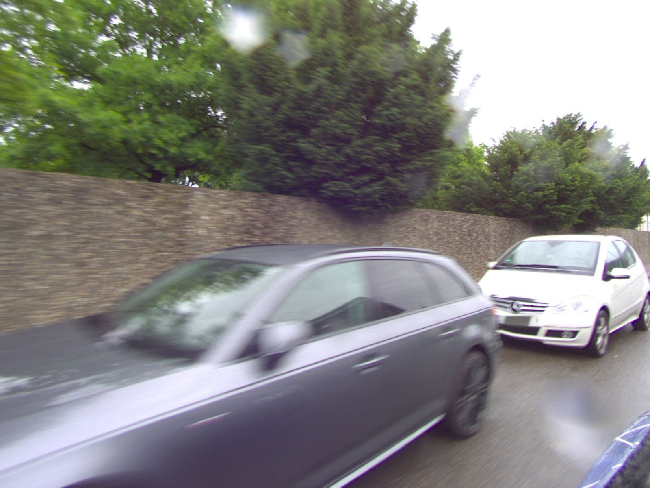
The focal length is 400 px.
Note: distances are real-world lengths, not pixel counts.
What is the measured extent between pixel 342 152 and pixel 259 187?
1781 mm

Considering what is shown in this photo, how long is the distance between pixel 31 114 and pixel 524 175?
43.7 feet

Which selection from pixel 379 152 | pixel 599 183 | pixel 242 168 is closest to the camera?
pixel 379 152

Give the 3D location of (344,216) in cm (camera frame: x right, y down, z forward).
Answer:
(39, -55, 836)

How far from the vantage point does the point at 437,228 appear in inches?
423

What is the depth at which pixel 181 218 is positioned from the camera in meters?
5.92

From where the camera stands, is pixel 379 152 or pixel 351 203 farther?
pixel 351 203

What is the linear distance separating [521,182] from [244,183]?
10.1 metres

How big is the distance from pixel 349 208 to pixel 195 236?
3295mm

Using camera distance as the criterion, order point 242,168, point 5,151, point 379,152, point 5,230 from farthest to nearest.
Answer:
point 5,151 > point 242,168 > point 379,152 > point 5,230

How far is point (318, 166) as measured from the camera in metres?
7.17

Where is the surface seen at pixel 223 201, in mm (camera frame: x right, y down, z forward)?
(-1642, -653, 6399)

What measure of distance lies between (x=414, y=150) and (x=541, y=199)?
8580 millimetres

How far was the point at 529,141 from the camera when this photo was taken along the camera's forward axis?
14.8 m

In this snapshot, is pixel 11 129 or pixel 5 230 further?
pixel 11 129

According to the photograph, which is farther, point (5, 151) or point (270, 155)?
point (5, 151)

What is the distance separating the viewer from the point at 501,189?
49.8 ft

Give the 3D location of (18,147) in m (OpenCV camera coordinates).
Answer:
(-8.40, -2.56, 10.61)

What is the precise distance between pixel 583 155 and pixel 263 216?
1279 centimetres

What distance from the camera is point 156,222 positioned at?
566 cm

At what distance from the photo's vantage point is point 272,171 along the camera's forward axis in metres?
7.41

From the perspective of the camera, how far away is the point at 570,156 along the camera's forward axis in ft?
48.4

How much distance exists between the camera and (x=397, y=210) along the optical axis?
8904 millimetres
